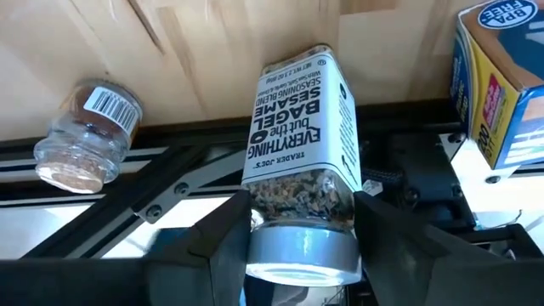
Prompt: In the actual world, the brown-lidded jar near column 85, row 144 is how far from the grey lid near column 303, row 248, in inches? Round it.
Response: 5 inches

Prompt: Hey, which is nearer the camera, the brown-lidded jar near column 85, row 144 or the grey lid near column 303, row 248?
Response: the grey lid

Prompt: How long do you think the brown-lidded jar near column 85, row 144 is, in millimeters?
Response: 65 millimeters

